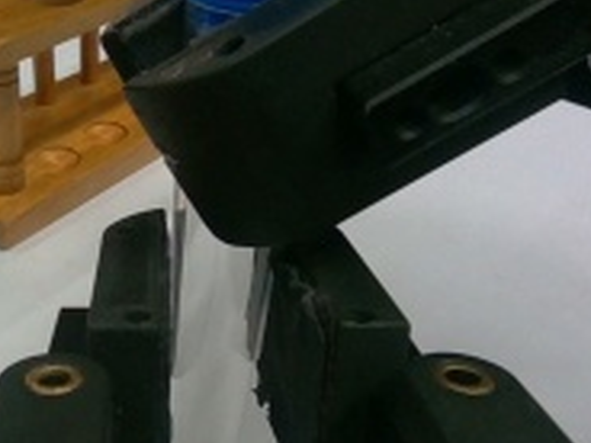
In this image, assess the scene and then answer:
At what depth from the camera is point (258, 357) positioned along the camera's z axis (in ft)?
0.31

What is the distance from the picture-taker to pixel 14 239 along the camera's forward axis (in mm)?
261

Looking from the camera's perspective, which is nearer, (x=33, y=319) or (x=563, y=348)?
(x=33, y=319)

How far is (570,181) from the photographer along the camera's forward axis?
1.221 ft

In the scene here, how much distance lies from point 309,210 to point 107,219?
21.2 cm

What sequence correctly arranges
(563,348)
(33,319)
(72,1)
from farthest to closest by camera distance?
(563,348) > (72,1) > (33,319)

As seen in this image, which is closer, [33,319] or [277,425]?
[277,425]

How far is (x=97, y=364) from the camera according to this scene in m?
0.07

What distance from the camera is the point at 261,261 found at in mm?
88

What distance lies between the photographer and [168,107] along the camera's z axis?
0.07m

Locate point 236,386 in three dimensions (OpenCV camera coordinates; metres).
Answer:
(-0.008, 0.022, 0.093)

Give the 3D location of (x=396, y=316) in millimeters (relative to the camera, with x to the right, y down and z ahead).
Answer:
(11, 10, 79)

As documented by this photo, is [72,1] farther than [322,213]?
Yes

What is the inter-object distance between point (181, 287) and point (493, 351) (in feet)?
0.67

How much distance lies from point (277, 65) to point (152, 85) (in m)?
0.01

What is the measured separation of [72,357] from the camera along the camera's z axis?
7.1cm

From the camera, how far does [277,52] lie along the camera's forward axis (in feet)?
0.22

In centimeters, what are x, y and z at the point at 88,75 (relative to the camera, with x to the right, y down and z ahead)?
(-10.3, -7.3, 33.7)

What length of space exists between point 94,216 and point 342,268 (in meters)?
0.22

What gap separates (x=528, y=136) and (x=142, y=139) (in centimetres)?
20.9

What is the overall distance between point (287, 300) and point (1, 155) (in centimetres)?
20.4

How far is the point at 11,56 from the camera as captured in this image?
0.718 ft

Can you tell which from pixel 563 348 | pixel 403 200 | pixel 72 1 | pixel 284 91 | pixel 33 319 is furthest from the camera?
pixel 403 200
